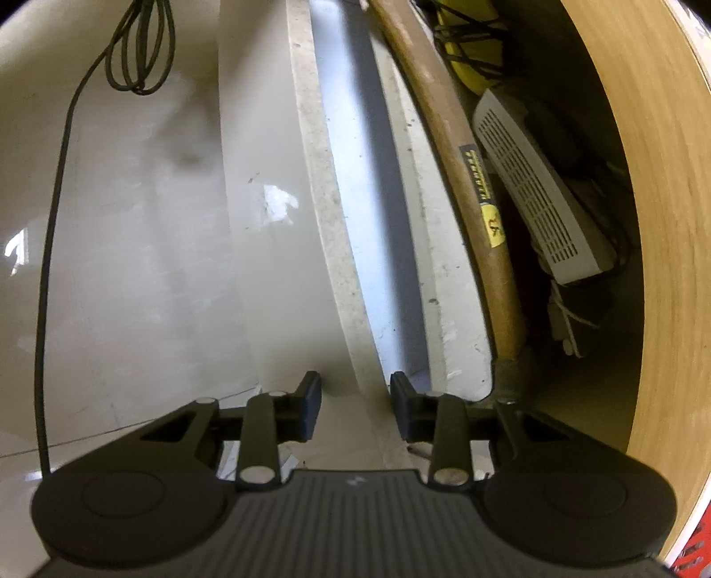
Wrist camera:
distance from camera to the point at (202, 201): 31.8 cm
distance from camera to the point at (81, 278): 23.8 cm
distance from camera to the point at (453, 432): 7.2 cm
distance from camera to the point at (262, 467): 5.8 cm
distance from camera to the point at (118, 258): 26.4 cm
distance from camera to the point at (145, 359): 27.8 cm
